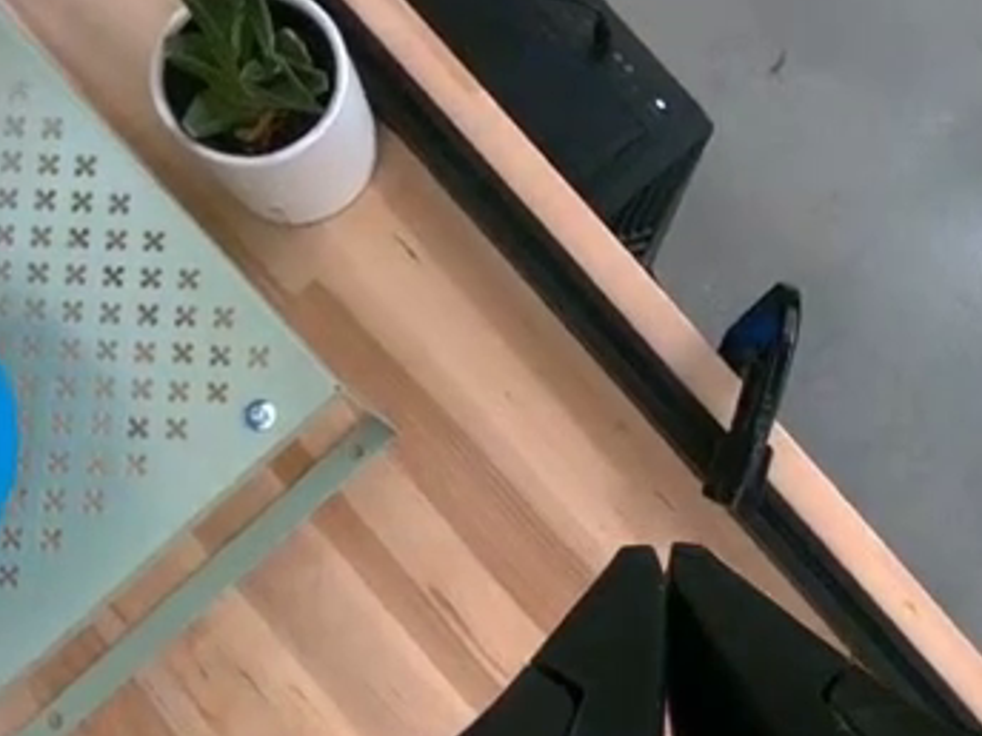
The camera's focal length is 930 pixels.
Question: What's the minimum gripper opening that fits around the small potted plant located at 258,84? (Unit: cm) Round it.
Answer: 10 cm

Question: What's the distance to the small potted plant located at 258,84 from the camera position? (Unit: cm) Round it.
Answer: 35 cm

